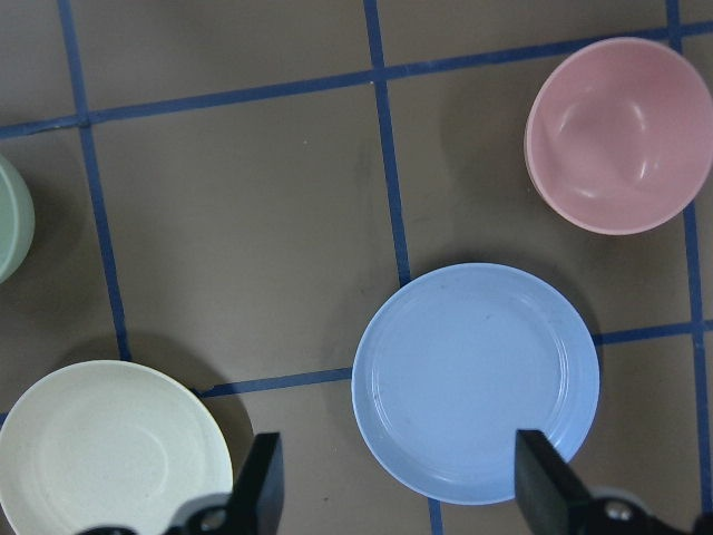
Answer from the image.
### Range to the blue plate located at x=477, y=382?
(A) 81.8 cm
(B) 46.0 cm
(B)

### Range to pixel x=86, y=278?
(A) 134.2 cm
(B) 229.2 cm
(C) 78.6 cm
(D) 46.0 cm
(D)

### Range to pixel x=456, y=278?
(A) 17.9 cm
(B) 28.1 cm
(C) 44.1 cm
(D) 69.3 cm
(C)

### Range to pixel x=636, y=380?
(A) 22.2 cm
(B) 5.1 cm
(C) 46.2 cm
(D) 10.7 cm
(C)

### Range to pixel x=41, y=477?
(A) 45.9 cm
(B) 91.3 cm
(A)

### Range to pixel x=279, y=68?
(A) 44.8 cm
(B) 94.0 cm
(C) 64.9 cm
(A)

